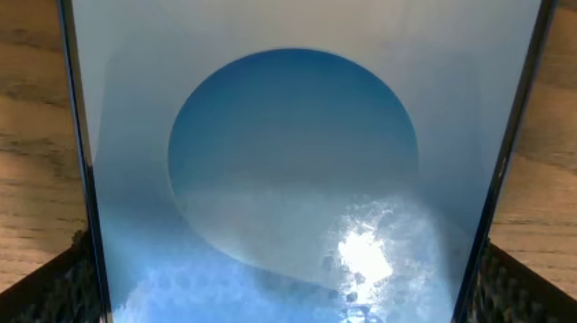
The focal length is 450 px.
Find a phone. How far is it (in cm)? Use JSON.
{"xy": [306, 4], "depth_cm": 6.5}
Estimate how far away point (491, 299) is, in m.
0.08
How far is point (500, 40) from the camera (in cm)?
6.8
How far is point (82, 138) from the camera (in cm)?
7.5
